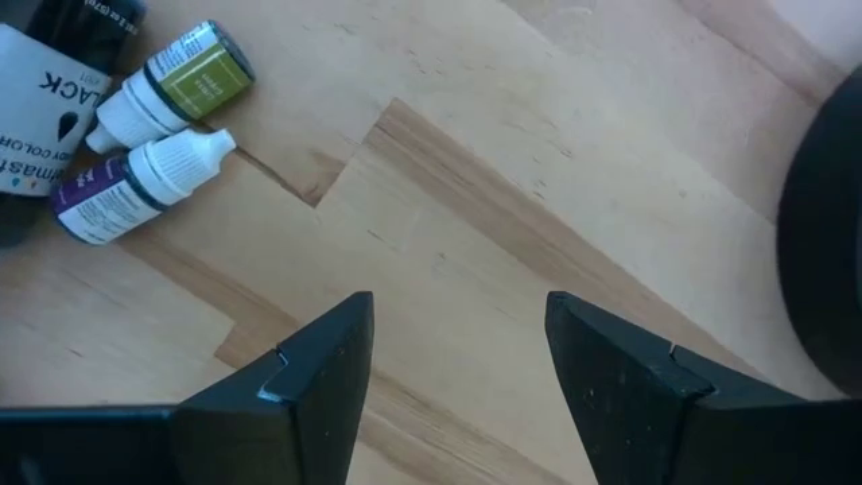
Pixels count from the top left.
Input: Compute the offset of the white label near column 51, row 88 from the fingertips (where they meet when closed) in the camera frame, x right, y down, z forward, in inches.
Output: (-4.0, -2.2, -0.2)
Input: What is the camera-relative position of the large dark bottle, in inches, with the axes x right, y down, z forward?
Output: (-3.4, -1.9, 4.1)
